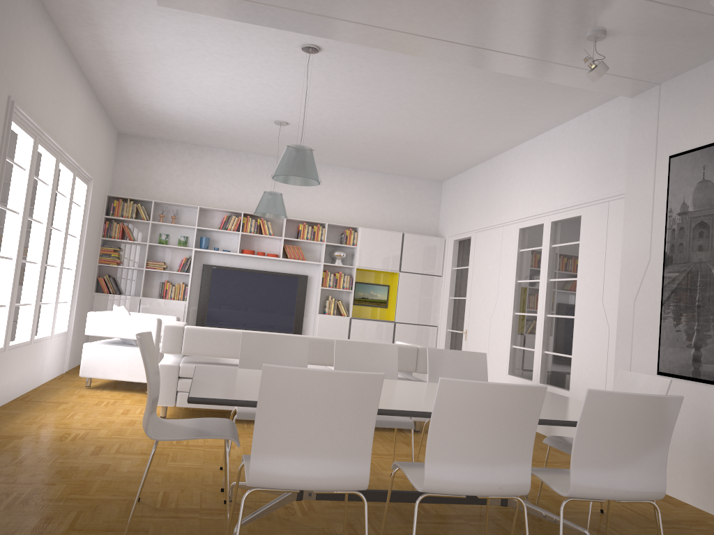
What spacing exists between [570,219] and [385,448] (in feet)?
10.8

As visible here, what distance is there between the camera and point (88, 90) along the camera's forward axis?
7313 mm

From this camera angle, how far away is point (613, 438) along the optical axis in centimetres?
265

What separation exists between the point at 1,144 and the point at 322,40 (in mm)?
2742

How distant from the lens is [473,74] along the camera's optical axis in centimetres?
593

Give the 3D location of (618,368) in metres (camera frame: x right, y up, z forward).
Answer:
(2.28, -1.00, 5.39)

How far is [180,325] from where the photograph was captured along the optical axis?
18.5 feet

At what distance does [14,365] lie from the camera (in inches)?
225

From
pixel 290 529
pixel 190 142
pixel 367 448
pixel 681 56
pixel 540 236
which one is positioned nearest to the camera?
pixel 367 448

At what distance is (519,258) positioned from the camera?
7812mm

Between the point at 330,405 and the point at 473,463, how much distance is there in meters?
0.66

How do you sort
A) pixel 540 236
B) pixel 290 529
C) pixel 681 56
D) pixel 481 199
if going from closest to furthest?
pixel 290 529 → pixel 681 56 → pixel 540 236 → pixel 481 199

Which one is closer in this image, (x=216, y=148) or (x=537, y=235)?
(x=537, y=235)

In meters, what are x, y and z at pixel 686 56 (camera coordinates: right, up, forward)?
(2.52, 1.51, 4.73)

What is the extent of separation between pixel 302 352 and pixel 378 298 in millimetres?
6002

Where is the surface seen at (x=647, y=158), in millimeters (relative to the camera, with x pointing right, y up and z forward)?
(2510, 831, 5343)

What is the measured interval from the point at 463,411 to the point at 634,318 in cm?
339

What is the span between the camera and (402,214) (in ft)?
34.7

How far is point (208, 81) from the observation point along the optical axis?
686cm

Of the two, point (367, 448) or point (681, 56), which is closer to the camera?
point (367, 448)

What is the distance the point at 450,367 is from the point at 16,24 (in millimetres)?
4212

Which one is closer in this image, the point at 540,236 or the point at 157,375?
the point at 157,375

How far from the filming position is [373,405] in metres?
2.42
